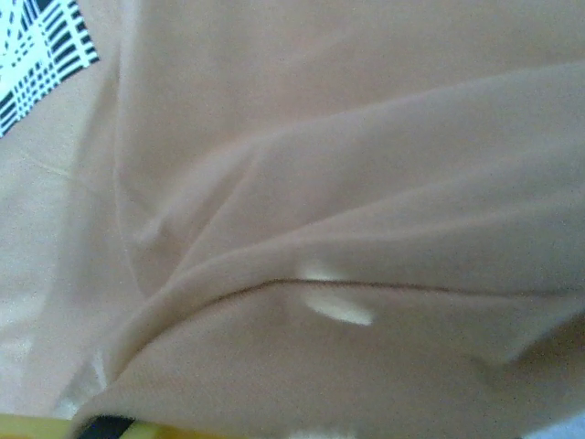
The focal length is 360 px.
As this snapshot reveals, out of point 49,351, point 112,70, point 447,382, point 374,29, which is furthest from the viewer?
point 49,351

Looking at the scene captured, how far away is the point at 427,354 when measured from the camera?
6.9 centimetres

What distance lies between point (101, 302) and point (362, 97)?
0.12m

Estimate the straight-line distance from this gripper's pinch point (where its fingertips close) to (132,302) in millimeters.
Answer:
70

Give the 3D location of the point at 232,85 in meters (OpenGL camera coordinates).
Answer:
(-0.017, 0.038, -0.101)

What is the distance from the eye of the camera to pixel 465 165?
7.6cm

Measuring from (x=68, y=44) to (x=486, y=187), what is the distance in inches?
5.10

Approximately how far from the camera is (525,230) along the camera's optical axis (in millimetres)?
68

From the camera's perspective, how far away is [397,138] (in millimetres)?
81

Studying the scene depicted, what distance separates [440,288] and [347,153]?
36 millimetres

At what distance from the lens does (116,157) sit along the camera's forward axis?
0.12 metres

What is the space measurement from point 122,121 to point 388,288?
98 mm

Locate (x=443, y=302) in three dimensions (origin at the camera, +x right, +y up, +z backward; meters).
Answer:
(0.029, -0.016, -0.068)

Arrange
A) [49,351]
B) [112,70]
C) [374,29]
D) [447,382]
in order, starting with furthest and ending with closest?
[49,351]
[112,70]
[374,29]
[447,382]

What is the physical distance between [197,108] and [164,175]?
0.02m

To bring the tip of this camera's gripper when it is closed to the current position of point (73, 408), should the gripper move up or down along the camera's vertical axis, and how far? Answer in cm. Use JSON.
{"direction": "down", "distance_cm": 4.7}

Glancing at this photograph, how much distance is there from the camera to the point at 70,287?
0.14 metres

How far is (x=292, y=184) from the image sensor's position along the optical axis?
86 millimetres

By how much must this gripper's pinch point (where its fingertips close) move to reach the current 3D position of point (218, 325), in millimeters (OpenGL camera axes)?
(-16, 15, 23)

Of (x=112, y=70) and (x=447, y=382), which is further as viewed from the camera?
(x=112, y=70)

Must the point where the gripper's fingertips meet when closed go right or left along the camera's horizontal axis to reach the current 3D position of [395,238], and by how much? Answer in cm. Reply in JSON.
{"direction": "right", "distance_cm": 1.9}

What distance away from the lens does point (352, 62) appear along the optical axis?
0.09 m

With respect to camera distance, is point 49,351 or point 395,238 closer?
point 395,238

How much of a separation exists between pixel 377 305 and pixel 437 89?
52mm

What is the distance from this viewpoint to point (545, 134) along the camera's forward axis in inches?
2.95

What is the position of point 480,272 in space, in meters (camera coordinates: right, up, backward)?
(0.036, -0.010, -0.068)
